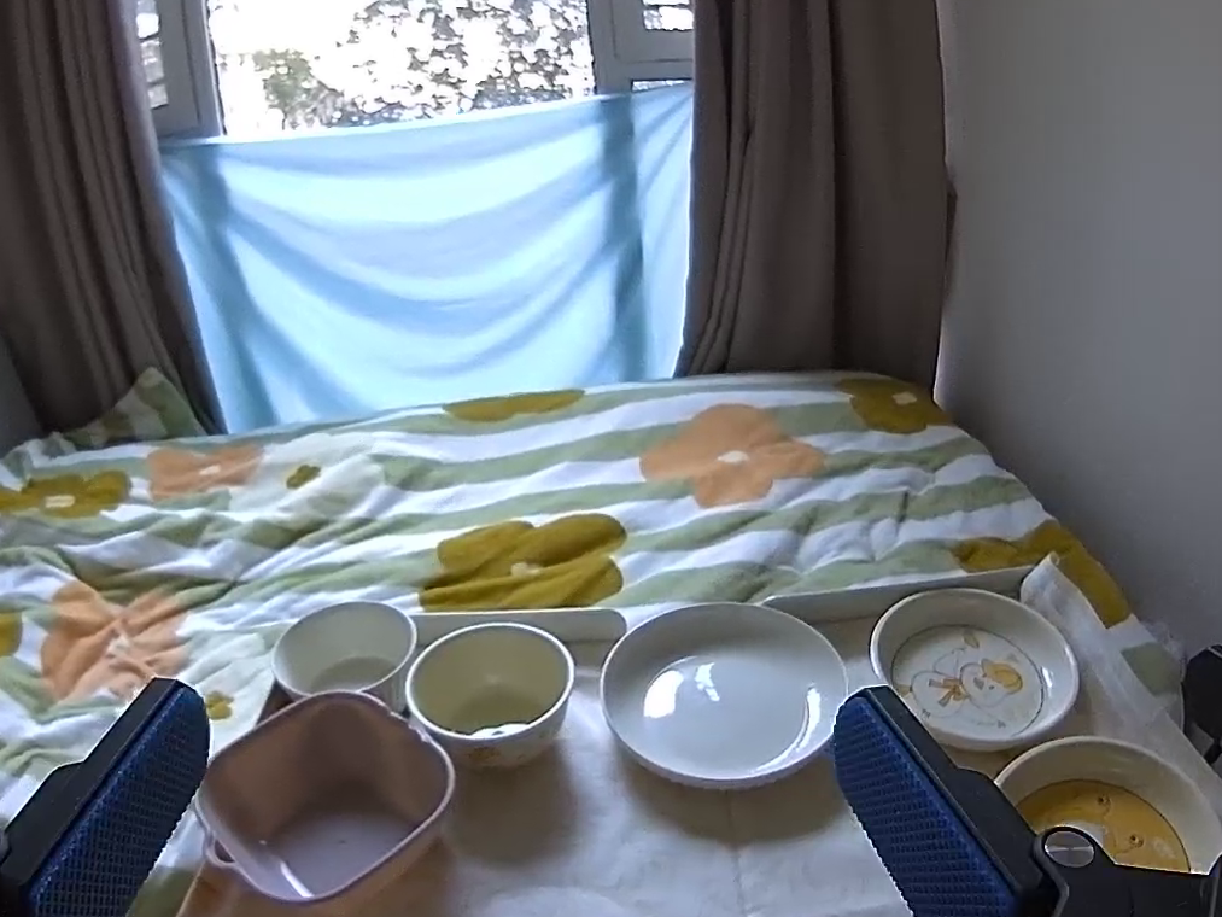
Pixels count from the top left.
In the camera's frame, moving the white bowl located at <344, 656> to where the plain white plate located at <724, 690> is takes 289 millimeters to the right, 17 millimeters down and 41 millimeters back.
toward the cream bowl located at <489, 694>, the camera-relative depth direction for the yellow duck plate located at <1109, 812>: farther
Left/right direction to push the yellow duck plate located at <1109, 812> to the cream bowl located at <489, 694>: left.
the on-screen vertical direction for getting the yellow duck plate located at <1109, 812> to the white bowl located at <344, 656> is up
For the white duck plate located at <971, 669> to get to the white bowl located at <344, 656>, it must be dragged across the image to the left.
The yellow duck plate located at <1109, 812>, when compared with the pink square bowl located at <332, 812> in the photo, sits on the right.
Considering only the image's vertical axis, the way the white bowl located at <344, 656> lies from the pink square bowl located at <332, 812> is up.
